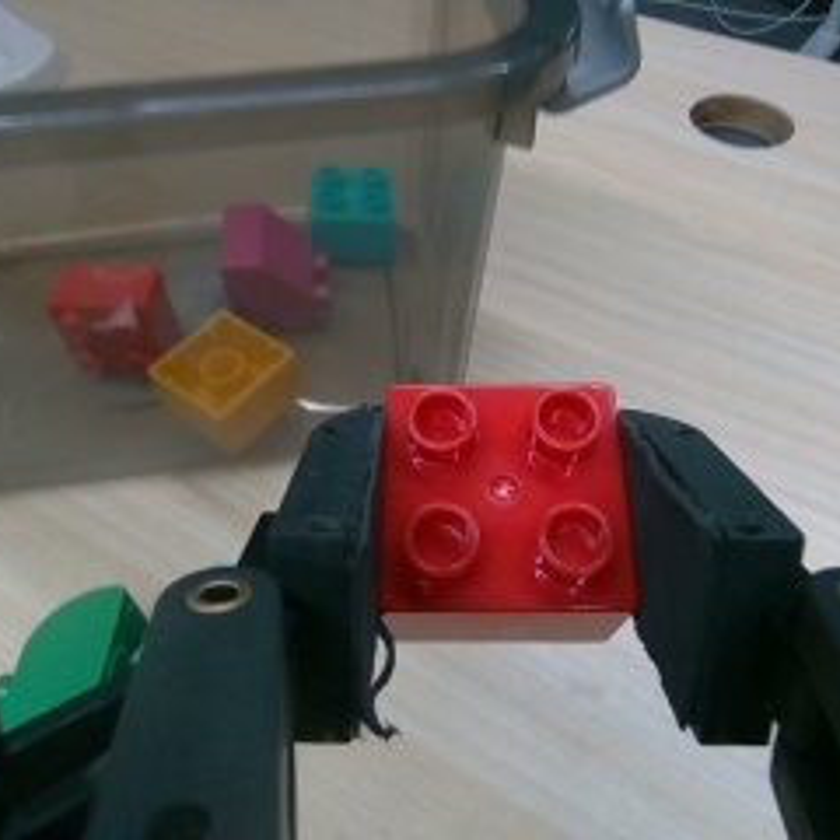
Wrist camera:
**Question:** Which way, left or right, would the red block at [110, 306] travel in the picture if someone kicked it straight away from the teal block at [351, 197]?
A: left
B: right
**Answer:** A

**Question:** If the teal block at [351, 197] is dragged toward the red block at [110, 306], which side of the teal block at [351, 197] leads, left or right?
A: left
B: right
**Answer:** A

